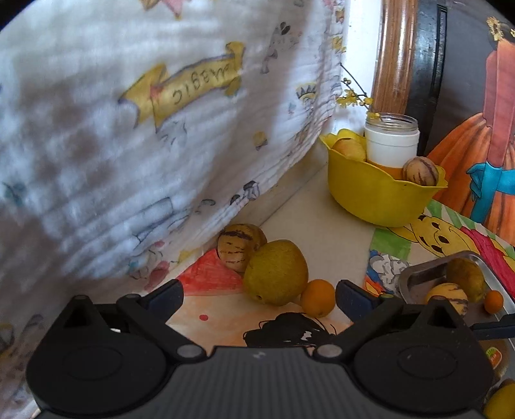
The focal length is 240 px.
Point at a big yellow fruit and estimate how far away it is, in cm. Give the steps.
Pixel: (276, 274)
Edge pixels: (249, 261), (307, 283)
Span in the image = √((307 − 249)² + (283 − 261)²) = 62 px
Actual span ≈ 5.3 cm
Depth = focal length × actual span / span in the image = 240 × 5.3 / 62 = 20.5 cm
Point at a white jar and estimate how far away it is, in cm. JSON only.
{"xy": [392, 136], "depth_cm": 25.6}
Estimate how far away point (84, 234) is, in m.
0.06
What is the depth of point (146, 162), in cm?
7.4
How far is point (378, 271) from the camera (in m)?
0.25
